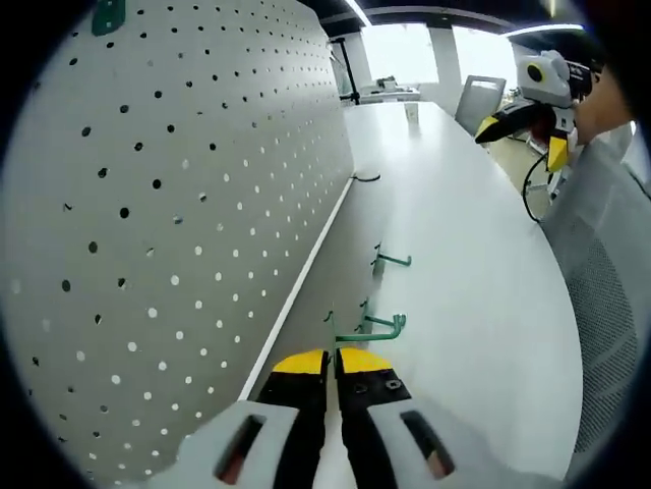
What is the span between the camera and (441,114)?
34.09 inches

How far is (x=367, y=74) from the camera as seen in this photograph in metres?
3.765

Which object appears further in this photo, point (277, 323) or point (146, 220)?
point (277, 323)

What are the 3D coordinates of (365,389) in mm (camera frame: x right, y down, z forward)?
(13, 50, 64)

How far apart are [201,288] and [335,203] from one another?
0.868ft

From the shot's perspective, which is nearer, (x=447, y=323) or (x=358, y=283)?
(x=447, y=323)

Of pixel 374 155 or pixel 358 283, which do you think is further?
pixel 374 155

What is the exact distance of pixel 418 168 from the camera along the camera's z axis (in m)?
0.415

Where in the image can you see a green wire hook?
(368, 328)

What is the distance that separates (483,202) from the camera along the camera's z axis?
289 millimetres

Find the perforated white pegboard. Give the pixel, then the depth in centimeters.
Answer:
(183, 224), 11.1 centimeters

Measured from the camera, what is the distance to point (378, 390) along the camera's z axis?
0.206 ft

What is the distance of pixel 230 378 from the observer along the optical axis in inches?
5.80

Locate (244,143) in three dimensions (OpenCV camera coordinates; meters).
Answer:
(-0.068, -0.086, 0.150)

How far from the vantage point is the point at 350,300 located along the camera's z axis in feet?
0.737

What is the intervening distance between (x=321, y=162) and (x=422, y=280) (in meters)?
0.207

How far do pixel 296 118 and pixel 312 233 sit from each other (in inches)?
5.80

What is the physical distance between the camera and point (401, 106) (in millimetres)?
1184

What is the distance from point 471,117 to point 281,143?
1.037 m
